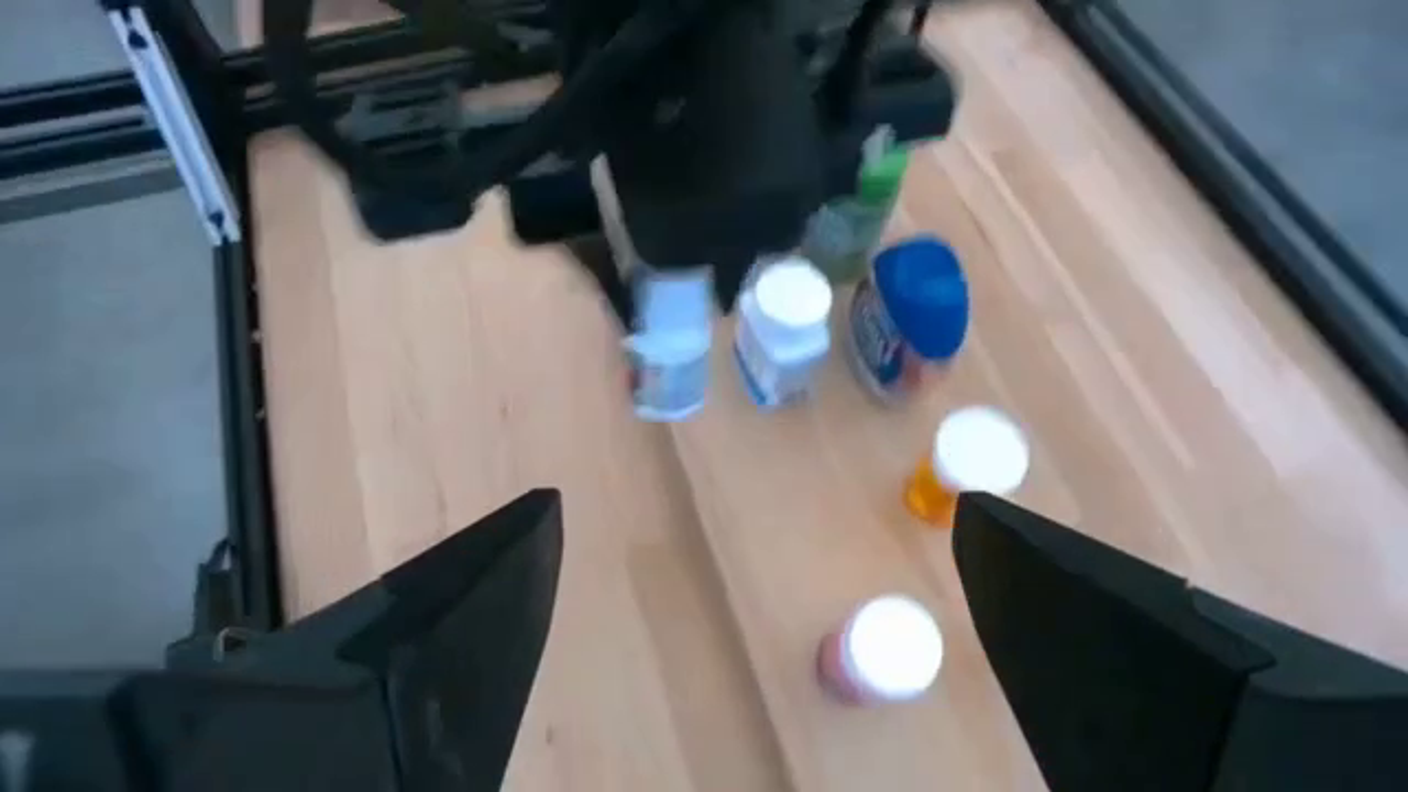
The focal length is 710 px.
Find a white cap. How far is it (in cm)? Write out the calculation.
Position in the image: (980, 443)
Edges: (936, 444), (1028, 454)
Size in pixels = √((1028 - 936)² + (454 - 444)²) = 93 px
Actual size ≈ 4.4 cm
Depth = focal length × actual size / size in pixels = 710 × 4.4 / 93 = 33.6 cm
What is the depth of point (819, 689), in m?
0.357
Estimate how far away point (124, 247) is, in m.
1.522
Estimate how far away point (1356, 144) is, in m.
1.733
